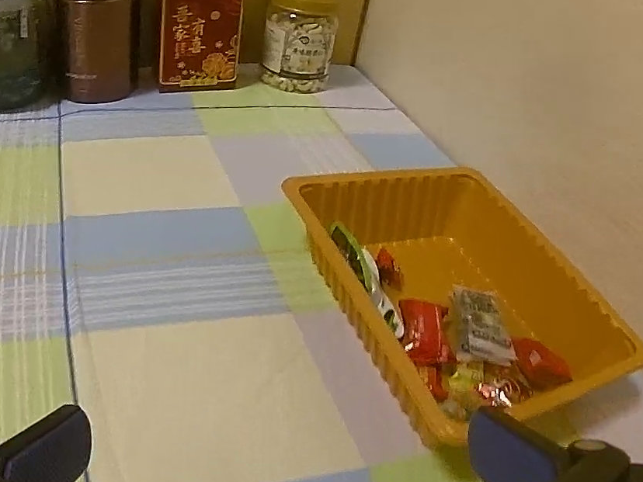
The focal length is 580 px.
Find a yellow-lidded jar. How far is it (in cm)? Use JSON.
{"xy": [300, 36], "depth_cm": 72.9}
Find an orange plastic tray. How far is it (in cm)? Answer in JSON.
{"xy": [585, 293], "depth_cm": 42.9}
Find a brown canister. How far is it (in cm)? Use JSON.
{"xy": [99, 20], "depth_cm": 63.0}
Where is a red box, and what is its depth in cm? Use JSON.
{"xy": [203, 28], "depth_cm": 68.6}
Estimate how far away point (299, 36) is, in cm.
73.0
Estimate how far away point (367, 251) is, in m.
0.53
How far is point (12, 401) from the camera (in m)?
0.36
